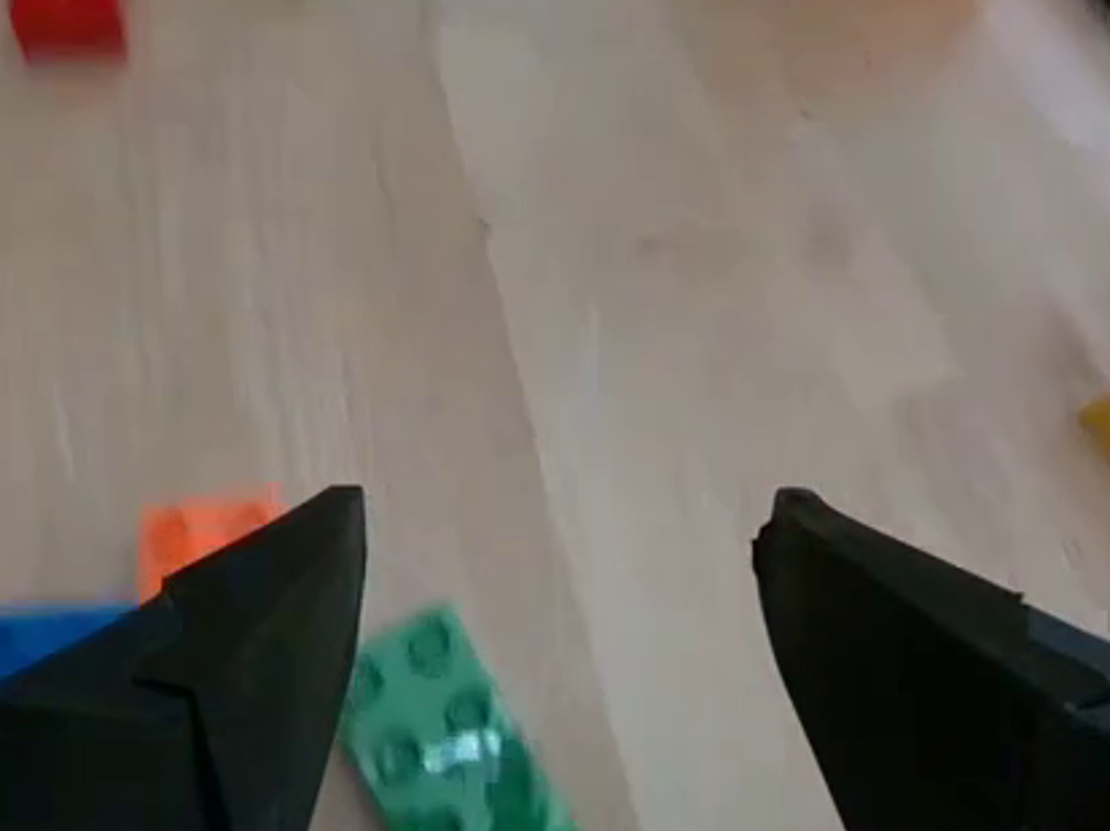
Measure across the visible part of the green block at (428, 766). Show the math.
Actual size ~ 3.0 cm
Endpoints: (374, 796), (512, 722)
Size in pixels = sqrt((512 - 374)**2 + (796 - 722)**2) = 157 px
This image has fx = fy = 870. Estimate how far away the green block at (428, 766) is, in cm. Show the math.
Distance = focal length * actual size / size in pixels = 870 * 3.0 / 157 = 16.6 cm
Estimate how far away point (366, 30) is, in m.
0.307
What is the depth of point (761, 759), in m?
0.201
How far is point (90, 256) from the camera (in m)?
0.244
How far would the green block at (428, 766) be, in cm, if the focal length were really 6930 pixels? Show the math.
Distance = focal length * actual size / size in pixels = 6930 * 3.0 / 157 = 132.4 cm
